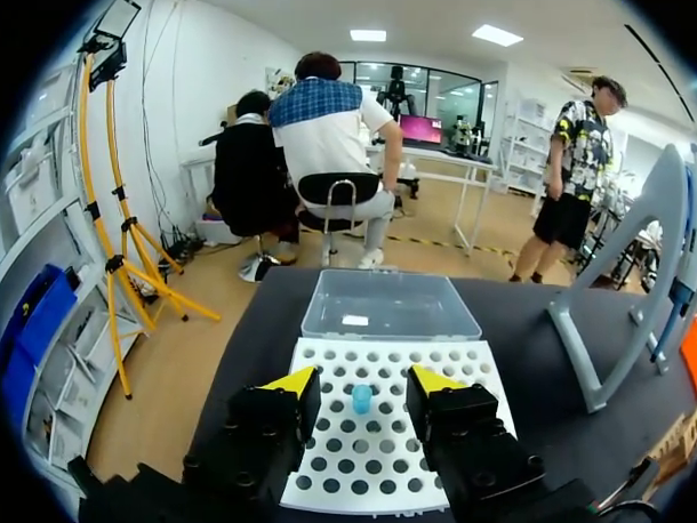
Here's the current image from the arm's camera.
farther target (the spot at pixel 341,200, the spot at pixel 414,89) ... spot at pixel 414,89
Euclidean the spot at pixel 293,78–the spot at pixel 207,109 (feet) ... 8.2
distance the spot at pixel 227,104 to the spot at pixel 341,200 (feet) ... 8.2
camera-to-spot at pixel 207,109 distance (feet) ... 6.1
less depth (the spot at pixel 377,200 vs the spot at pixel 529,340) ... spot at pixel 529,340
